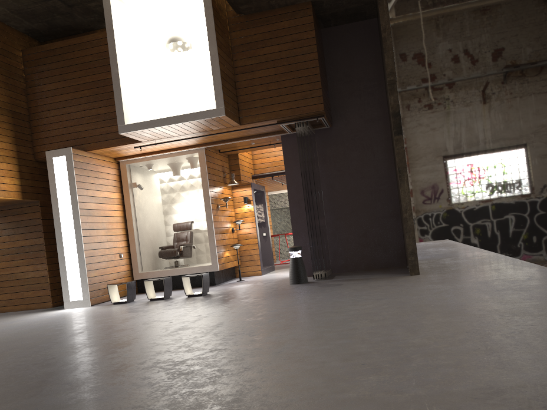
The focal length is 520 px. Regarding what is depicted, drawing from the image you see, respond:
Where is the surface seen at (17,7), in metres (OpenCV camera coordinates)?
(-4.79, -3.68, 10.09)

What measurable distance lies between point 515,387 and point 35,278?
1026cm

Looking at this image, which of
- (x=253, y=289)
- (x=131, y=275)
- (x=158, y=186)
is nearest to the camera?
(x=253, y=289)

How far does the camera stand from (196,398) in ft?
10.1

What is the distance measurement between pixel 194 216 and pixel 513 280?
27.4 ft

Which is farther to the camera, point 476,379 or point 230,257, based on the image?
point 230,257

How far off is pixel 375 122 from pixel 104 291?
649 cm

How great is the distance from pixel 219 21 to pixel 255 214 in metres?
4.90

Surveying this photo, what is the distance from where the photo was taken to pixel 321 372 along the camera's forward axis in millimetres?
3306

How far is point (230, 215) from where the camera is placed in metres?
12.6

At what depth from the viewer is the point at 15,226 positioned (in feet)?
35.8

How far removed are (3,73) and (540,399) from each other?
35.6 ft

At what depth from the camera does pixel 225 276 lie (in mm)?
12161

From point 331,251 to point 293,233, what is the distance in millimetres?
887

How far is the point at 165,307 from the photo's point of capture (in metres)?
8.19

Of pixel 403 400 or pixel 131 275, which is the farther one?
pixel 131 275

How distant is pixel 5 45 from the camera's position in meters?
10.6

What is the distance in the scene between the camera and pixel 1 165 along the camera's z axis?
9903mm

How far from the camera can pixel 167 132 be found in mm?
9756

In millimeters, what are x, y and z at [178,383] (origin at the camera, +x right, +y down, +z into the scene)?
(-645, 1206, 3470)

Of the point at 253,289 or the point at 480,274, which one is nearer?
the point at 480,274

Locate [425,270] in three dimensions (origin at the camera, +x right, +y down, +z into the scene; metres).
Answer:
(2.68, 1.16, 9.11)

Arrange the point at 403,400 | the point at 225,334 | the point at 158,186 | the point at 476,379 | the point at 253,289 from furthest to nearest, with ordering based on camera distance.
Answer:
the point at 158,186 → the point at 253,289 → the point at 225,334 → the point at 476,379 → the point at 403,400
